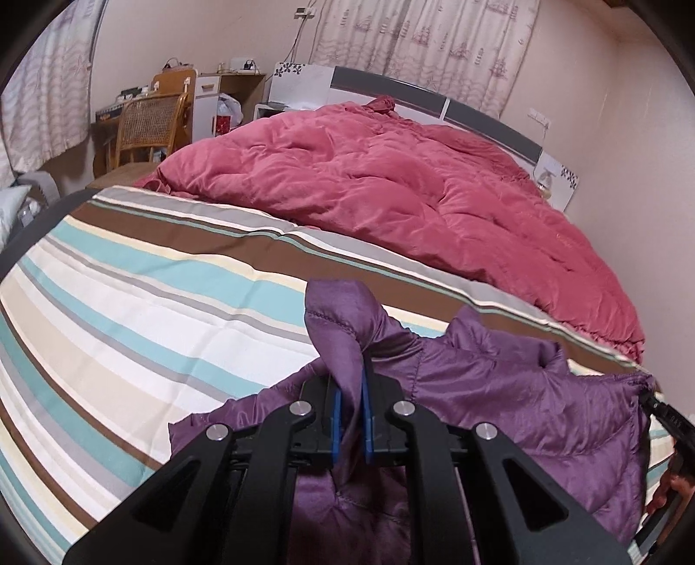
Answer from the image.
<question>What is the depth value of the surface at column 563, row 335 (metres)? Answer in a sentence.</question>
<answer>The estimated depth of the surface at column 563, row 335 from the camera is 0.349 m.</answer>
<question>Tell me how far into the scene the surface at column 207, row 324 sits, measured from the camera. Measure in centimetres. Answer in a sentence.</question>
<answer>The depth of the surface at column 207, row 324 is 22.8 cm.</answer>
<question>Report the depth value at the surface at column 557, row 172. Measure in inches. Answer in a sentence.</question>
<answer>The surface at column 557, row 172 lies at roughly 64.6 in from the camera.</answer>
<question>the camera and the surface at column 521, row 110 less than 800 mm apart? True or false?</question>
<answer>False</answer>
